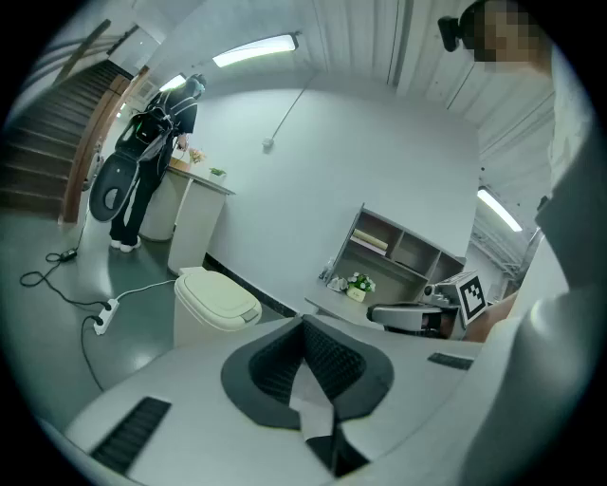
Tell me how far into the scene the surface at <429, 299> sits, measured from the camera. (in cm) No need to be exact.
19 centimetres.

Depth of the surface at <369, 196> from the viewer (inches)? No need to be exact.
42 inches.

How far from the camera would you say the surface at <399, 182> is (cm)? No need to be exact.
101 centimetres.

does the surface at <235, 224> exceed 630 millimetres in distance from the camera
Yep.

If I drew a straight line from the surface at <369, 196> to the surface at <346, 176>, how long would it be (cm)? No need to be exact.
26 centimetres.

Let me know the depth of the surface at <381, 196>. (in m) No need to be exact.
1.04 metres.

